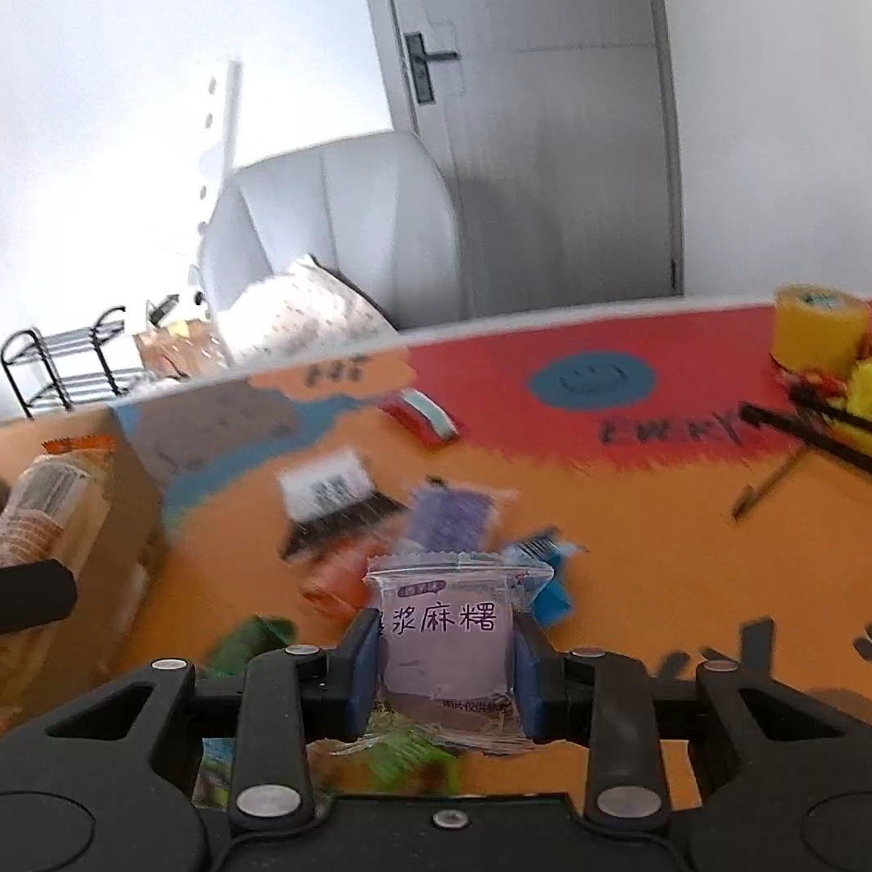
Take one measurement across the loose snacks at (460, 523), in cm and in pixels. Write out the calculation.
Actual span ≈ 4.4 cm
Endpoints: (409, 515), (496, 530)
Span in pixels = sqrt((496 - 409)^2 + (530 - 515)^2) = 88 px
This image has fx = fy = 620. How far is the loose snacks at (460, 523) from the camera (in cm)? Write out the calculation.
Distance = focal length * actual span / span in pixels = 620 * 4.4 / 88 = 31.0 cm
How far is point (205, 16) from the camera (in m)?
1.375
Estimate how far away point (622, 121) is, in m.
1.602
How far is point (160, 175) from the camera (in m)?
1.655
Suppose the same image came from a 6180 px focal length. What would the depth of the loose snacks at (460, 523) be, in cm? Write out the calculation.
Distance = focal length * actual span / span in pixels = 6180 * 4.4 / 88 = 309.0 cm
